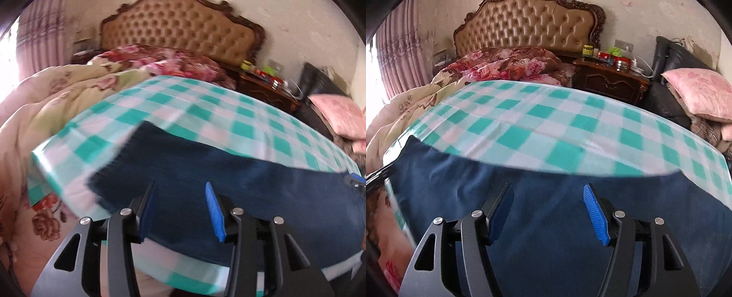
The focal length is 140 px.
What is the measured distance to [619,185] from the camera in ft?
0.634

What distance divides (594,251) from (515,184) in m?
0.145

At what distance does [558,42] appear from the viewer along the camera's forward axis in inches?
41.53

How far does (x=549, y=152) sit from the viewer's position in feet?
0.822

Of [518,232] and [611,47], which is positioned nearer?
[518,232]

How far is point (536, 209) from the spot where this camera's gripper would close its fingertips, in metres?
0.066

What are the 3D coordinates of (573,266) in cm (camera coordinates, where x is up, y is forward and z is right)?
(-13.5, 12.2, 2.8)

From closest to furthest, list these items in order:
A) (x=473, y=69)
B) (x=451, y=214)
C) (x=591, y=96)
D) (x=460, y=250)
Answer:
(x=460, y=250), (x=451, y=214), (x=591, y=96), (x=473, y=69)

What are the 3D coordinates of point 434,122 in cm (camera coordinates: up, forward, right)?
(9.5, 34.3, -38.0)

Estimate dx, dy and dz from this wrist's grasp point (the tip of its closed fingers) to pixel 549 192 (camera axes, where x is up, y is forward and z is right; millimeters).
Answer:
(-22, 65, -2)

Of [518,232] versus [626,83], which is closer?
[518,232]

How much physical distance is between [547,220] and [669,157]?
29.3 cm

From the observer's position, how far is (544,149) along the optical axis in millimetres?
257

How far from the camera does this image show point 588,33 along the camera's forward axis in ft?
2.931

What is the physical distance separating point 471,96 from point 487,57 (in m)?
0.997

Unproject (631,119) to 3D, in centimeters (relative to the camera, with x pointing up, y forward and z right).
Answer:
(8.6, 32.7, 21.9)

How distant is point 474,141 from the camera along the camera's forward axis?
28.1 centimetres

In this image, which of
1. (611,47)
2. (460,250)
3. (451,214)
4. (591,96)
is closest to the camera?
(460,250)

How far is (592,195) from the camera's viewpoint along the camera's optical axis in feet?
0.315

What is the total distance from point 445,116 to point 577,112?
41.8cm

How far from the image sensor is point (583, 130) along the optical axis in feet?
0.958

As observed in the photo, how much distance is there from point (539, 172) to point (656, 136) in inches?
11.98

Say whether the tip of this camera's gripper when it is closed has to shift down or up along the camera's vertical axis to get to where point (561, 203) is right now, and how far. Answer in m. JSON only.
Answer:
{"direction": "down", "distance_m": 0.034}

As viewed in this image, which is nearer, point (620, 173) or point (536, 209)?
point (536, 209)

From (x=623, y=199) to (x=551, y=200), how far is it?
10.5 centimetres

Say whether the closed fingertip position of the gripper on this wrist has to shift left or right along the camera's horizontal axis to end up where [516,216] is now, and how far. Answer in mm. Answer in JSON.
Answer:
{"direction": "left", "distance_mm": 45}

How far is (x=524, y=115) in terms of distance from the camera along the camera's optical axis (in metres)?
0.339
